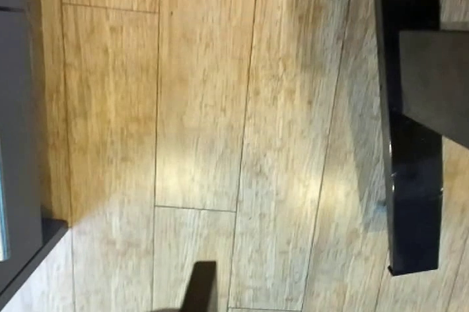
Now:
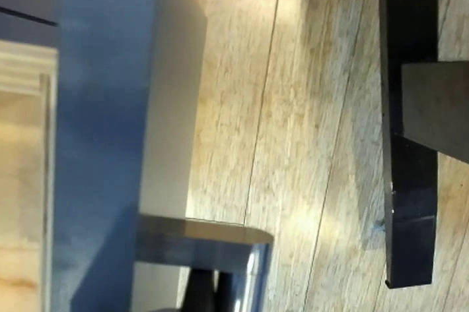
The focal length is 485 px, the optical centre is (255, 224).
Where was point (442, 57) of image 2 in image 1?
[445, 20]
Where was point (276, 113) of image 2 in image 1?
[264, 90]
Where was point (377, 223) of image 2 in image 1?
[379, 204]
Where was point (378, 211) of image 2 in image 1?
[379, 191]
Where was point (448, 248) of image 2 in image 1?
[457, 227]
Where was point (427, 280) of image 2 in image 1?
[433, 263]
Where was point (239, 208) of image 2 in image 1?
[230, 195]
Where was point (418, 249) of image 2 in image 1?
[423, 233]
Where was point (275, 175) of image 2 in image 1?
[267, 158]
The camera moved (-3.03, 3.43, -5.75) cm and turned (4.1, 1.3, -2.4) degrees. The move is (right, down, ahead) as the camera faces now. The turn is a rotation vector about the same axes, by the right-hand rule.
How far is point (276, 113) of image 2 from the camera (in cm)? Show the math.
In image 1: (264, 90)
Lens distortion: small
Corrected for the turn = (264, 90) rotated by (-4.1, -1.3, 2.4) degrees = (258, 127)
Disparity in x = 258 − 276 = -18 px
Pixels from centre = 258 − 255 = 3 px
Depth = (focal length × move right − pixels from centre × move ahead) ÷ disparity = (485 × (-3.03) − 3 × (-5.75)) ÷ (-18) = (-1469.55 − (-17.25)) ÷ (-18) = -1452.3 ÷ (-18) = 80.7 cm
